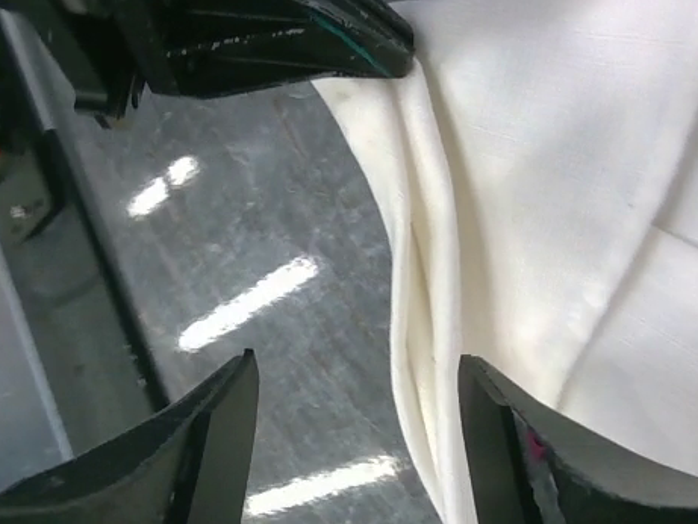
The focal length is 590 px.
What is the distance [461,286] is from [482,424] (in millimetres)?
104

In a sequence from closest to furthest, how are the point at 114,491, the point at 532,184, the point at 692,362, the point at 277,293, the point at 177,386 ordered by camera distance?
the point at 114,491
the point at 692,362
the point at 532,184
the point at 277,293
the point at 177,386

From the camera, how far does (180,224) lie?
33.3 cm

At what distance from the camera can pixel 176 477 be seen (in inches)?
3.36

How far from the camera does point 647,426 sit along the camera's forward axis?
0.643 ft

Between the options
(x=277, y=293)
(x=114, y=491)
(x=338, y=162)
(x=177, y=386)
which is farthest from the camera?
(x=177, y=386)

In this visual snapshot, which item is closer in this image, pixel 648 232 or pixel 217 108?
pixel 648 232

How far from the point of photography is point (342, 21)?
0.609 feet

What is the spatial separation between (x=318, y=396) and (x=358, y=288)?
6.0 centimetres

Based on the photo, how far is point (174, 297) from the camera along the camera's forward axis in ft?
1.131

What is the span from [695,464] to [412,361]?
4.09 inches

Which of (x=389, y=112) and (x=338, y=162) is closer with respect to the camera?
(x=389, y=112)

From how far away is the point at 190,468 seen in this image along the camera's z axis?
3.62 inches

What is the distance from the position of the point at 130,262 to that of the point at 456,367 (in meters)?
0.231

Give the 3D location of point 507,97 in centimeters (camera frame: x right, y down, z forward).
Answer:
(5.6, -5.8, 21.1)

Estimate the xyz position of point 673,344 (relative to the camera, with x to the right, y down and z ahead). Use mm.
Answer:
(106, 27, 189)

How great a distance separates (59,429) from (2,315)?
0.357 feet

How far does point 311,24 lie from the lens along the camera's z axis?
0.617ft

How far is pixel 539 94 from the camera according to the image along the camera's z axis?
8.12 inches

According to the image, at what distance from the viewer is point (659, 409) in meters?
0.193

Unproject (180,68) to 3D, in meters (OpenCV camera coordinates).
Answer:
(-0.054, -0.062, 0.194)

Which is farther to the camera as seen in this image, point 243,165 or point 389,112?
point 243,165

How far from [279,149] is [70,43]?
127mm
